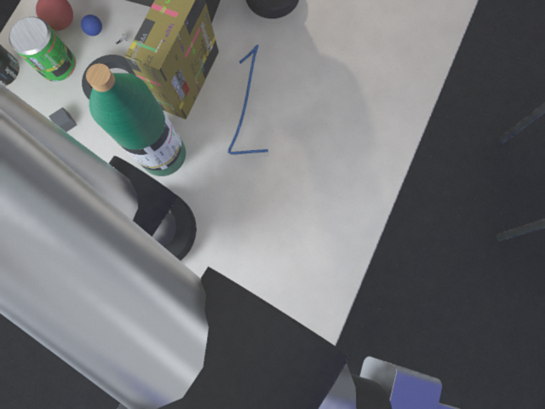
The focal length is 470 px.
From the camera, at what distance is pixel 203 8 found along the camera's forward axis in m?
0.77

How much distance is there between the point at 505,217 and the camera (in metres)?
1.76

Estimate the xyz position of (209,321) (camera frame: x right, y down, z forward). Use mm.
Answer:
(-35, 65, 260)

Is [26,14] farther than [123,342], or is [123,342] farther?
[26,14]

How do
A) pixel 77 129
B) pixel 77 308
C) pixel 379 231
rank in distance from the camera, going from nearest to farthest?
pixel 77 308 → pixel 379 231 → pixel 77 129

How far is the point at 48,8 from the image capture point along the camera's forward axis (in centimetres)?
87.8

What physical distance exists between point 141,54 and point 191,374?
0.58m

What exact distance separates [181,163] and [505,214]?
1.38 metres

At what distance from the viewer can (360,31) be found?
36.28 inches

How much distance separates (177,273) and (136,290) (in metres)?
0.03

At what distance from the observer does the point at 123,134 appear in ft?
2.15

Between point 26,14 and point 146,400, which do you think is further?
point 26,14

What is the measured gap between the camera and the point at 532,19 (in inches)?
75.73

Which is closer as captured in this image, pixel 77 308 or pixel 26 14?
pixel 77 308

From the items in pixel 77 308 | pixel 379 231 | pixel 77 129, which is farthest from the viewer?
pixel 77 129

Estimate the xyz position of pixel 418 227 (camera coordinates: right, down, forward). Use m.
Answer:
(0.550, 0.088, 1.757)

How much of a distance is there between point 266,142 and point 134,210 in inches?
13.22

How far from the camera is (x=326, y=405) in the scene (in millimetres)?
282

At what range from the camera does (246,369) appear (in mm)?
246

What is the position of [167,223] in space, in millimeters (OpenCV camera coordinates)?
(-169, 31, 750)

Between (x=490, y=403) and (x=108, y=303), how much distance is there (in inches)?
68.66

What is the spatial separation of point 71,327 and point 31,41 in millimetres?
743

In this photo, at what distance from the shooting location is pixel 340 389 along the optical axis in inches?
11.54
